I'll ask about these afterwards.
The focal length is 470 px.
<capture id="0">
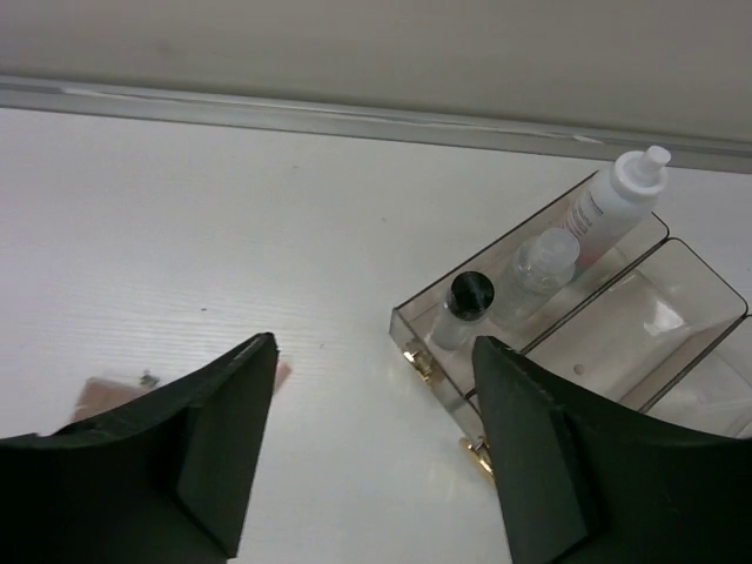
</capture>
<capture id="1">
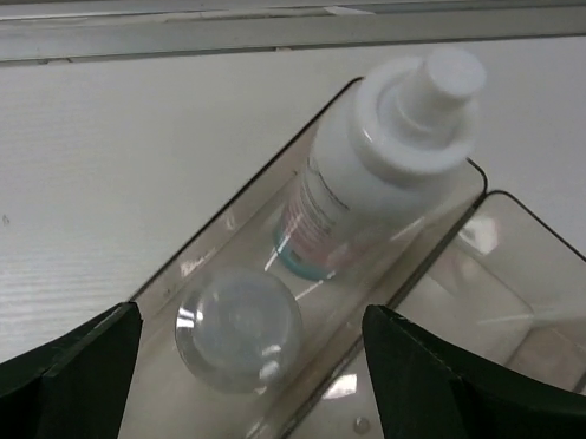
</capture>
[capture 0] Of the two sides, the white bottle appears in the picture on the right.
